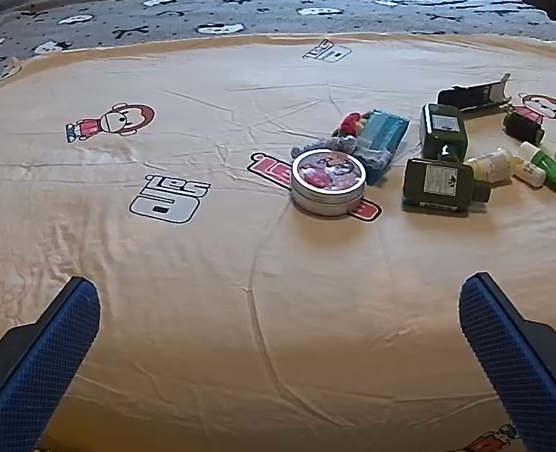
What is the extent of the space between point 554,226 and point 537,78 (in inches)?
15.72

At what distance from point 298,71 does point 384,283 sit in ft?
1.354

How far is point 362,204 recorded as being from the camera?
15.75 inches

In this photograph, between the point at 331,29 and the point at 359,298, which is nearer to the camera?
the point at 359,298

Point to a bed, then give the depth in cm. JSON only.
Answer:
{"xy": [211, 267], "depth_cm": 34.4}

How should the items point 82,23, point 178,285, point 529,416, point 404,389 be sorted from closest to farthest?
point 529,416, point 404,389, point 178,285, point 82,23

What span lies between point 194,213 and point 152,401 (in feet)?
0.555

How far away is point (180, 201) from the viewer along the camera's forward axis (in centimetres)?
40.2

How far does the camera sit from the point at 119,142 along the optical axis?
49.3 cm

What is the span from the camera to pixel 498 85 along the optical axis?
0.539 meters

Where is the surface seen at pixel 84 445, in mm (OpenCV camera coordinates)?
(-172, 206, 339)

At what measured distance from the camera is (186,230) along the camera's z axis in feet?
1.228

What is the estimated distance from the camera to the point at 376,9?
872mm

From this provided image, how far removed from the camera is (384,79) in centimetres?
61.0

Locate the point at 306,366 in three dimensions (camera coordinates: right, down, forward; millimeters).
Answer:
(19, 98, 297)

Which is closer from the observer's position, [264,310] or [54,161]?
[264,310]

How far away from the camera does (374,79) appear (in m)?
0.610

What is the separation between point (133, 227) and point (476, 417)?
13.05 inches
